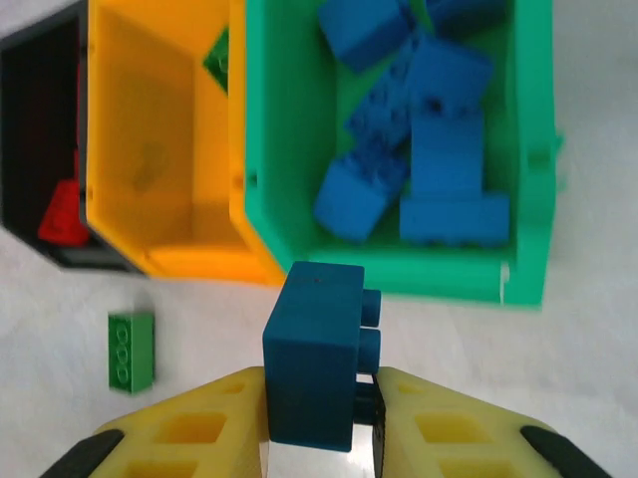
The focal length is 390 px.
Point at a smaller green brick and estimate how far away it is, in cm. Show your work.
Position in the image: (132, 331)
Edge pixels: (131, 313), (131, 393)
Apparent size = 393 - 313 = 80 px
True size: about 6.5 cm
Distance = focal length * true size / apparent size = 390 * 6.5 / 80 = 31.7 cm
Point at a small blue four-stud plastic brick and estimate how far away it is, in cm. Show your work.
Position in the image: (364, 181)
Edge pixels: (337, 235), (380, 149)
Apparent size = sqrt((380 - 337)^2 + (235 - 149)^2) = 96 px
True size: about 4.8 cm
Distance = focal length * true size / apparent size = 390 * 4.8 / 96 = 19.5 cm
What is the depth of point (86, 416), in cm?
37.7
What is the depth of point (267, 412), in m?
0.08
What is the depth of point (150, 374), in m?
0.32
